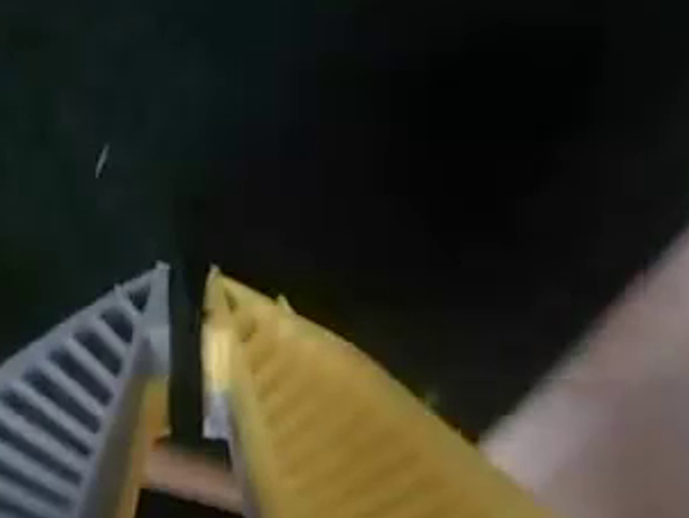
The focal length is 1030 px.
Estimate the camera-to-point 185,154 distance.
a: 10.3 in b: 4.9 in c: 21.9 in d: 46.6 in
b
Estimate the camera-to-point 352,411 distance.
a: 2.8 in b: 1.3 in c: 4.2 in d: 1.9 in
c
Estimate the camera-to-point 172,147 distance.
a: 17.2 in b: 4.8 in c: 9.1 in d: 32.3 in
b
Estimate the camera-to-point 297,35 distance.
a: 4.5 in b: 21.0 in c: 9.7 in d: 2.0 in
a
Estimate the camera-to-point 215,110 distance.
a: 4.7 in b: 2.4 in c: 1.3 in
a
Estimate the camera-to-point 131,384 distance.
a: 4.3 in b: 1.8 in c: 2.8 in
a
